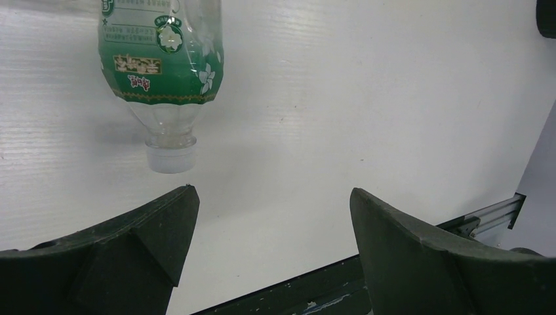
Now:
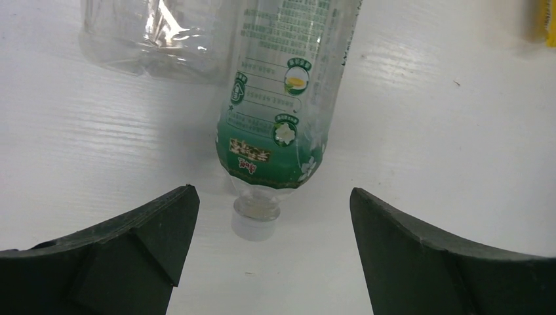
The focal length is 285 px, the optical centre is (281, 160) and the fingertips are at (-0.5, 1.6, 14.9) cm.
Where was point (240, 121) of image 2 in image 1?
[118, 33]
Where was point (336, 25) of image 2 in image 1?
out of view
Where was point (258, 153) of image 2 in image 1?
[146, 64]
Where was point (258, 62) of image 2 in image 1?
out of view
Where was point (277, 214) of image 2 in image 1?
[194, 141]
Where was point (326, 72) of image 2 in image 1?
out of view
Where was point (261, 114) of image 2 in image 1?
[138, 20]
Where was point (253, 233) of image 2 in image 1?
[175, 164]
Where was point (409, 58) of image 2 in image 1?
out of view
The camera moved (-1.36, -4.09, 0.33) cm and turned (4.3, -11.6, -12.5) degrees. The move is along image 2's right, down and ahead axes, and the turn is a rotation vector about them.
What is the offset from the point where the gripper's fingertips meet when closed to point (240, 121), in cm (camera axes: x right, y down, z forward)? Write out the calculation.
Match in image 1: (118, 33)
Lens distortion: small
Corrected for the turn = (118, 33) rotated by (-4.3, 11.6, 12.5) degrees = (216, 44)
Shift in y = 44 - 121 = -77 px
Pixels from centre = 44 - 160 = -116 px
Depth = (focal length * move down - pixels from centre * move ahead) / shift = (285 * (-4.09) - (-116) * 0.33) / (-77) = (-1165.65 - (-38.28)) / (-77) = -1127.37 / (-77) = 14.6 cm
Right of the camera = (x - centre x) * depth / focal length = (240 - 281) * 14.6 / 285 = -2.1 cm
Down from the camera = (y - centre y) * depth / focal length = (121 - 160) * 14.6 / 285 = -2.0 cm
Offset = (right, down, depth) - fingertips = (-2.1, -2.0, 14.6) - (-0.5, 1.6, 14.9) = (-1.6, -3.6, -0.3) cm
If I closed now, would that point be between the fingertips? no
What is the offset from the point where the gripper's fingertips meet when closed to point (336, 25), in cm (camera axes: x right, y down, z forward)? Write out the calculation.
Match in image 1: out of view, so can't triangulate
Depth ~ 13.1 cm
Right of the camera = (x - centre x) * depth / focal length = (336 - 281) * 13.1 / 285 = 2.5 cm
Down from the camera = (y - centre y) * depth / focal length = (25 - 160) * 13.1 / 285 = -6.2 cm
Offset = (right, down, depth) - fingertips = (2.5, -6.2, 13.1) - (-0.5, 1.6, 14.9) = (3.0, -7.8, -1.8) cm
If I closed now, would that point be between the fingertips? no
